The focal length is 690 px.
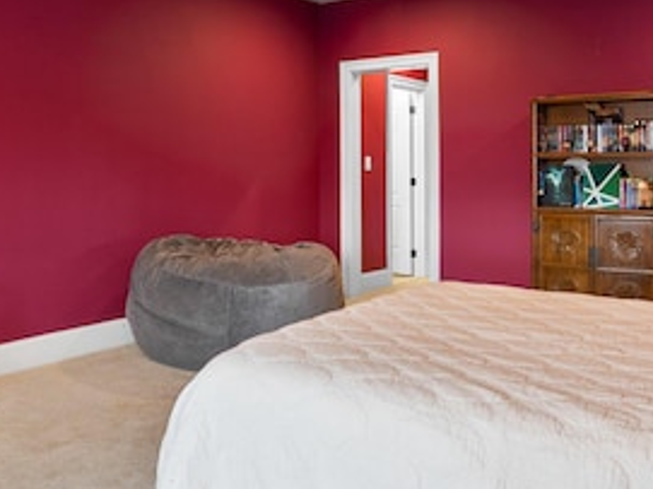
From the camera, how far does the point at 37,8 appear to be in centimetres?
399

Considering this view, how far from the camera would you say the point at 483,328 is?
2.41 metres

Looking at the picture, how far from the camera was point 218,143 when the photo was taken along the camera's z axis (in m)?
5.42

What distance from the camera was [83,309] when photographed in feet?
14.8

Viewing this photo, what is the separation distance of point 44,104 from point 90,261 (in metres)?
1.08

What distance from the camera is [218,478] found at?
6.08 ft

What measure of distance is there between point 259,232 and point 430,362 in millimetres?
4031

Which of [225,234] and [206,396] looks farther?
[225,234]

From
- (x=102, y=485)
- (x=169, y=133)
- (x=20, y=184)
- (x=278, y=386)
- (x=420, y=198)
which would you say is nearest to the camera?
(x=278, y=386)

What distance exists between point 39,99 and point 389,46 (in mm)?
3109

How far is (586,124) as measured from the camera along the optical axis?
5.11 metres

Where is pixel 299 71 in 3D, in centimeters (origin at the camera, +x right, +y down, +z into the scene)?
(-26, -161, 618)

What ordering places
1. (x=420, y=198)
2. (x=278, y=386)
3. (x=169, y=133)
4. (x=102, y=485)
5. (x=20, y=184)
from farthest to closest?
(x=420, y=198), (x=169, y=133), (x=20, y=184), (x=102, y=485), (x=278, y=386)

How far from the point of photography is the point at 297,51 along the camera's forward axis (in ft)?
20.1

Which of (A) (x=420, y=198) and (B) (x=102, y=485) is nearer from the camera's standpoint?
(B) (x=102, y=485)

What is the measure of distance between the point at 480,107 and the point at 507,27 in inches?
25.9

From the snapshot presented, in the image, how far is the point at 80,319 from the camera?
177 inches

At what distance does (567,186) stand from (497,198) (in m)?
0.62

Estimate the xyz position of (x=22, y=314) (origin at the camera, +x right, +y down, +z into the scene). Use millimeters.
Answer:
(-1855, 411, 4145)

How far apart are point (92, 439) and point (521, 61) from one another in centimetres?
408

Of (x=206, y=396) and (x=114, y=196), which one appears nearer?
(x=206, y=396)

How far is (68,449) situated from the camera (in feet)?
10.2

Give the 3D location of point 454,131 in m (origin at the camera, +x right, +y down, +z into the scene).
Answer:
(1.04, -0.96, 5.70)
